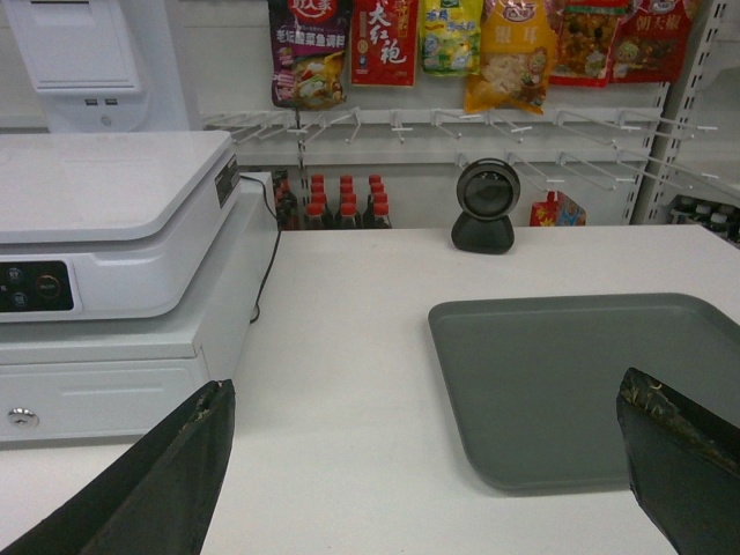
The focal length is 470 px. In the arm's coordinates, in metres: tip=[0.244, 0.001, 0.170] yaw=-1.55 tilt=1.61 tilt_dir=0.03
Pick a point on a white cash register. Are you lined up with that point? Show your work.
White cash register: at (116, 266)
Where the gripper would land if lowered straight down: below the picture
Error right in the picture ≈ -0.187 m
Error up in the picture ≈ 0.207 m
Picture right, in the arm's axes = (cos(yaw), sin(yaw)) = (cos(-1.55), sin(-1.55)) = (0.021, -1.000)
Picture up, in the arm's axes = (-sin(yaw), cos(yaw)) = (1.000, 0.021)
Move = error right × picture right + error up × picture up = -0.187 × (0.021, -1.000) + 0.207 × (1.000, 0.021) = (0.203, 0.191) m
New position = tip + move = (0.244, 0.001) + (0.203, 0.191) = (0.447, 0.192) m
Length of the move = √(0.203² + 0.191²) = 0.279 m
Lined up (within 0.02 m)? 0.279 ≥ 0.02, so no
